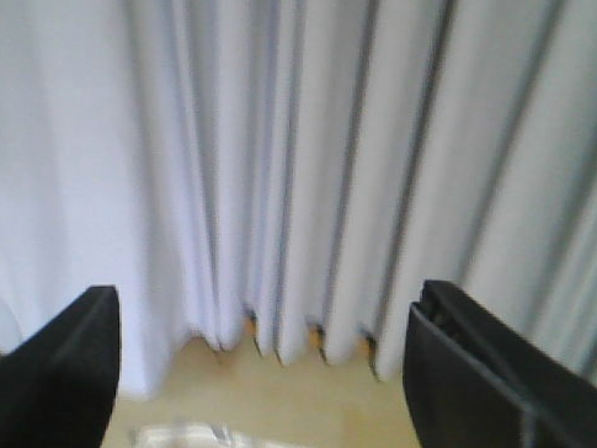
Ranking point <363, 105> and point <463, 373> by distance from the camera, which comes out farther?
point <363, 105>
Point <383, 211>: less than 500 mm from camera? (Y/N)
N
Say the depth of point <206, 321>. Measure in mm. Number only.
1355
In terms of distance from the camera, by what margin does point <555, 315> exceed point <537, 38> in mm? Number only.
257
